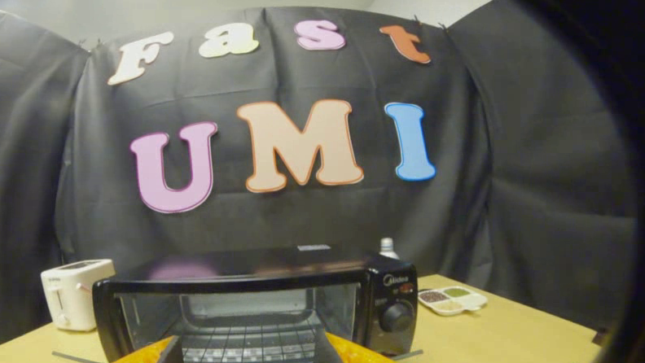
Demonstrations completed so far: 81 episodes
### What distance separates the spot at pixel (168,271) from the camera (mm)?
242 millimetres

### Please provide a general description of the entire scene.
A black toaster oven stands on a pale yellowish table, with a white toaster to its left and a white divided dish to its right. Behind the table hangs a dark cloth bearing large colourful letters that read "Fast UMI". The orange-yellow tips of a gripper are visible at the bottom edge of the view.

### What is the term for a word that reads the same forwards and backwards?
A palindrome

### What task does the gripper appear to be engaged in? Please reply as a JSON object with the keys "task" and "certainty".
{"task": "approaching or operating the appliance directly ahead, possibly its door or rack", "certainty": "low"}

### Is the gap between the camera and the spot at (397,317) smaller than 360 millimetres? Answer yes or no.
yes

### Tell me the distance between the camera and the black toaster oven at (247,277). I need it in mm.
216 millimetres

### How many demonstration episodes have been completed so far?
81 episodes

